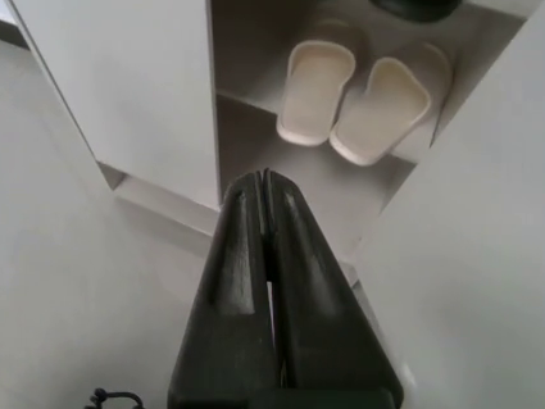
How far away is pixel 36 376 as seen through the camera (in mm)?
795

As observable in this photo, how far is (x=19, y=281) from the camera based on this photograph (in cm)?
88.2

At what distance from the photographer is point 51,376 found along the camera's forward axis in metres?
0.797

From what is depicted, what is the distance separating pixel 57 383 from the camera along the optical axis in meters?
0.791

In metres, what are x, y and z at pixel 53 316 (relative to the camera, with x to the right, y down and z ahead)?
(-0.472, 0.240, 0.849)

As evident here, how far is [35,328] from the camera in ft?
2.744

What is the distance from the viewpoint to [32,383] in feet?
2.584

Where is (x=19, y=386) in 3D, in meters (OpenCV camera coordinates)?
(-0.509, 0.368, 0.785)

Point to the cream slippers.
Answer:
(363,91)

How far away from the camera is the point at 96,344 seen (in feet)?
2.719

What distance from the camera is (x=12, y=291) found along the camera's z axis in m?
0.871
